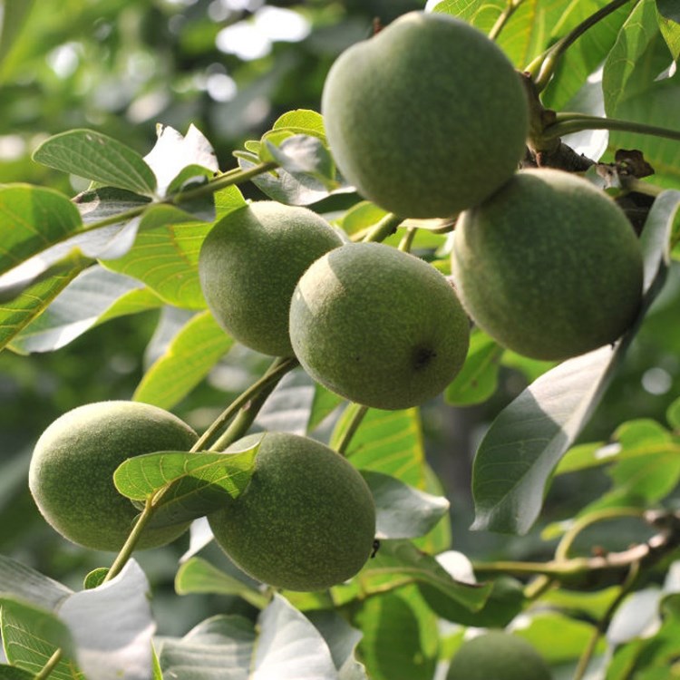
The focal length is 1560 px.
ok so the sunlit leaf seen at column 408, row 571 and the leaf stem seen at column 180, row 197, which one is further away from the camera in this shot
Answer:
the sunlit leaf
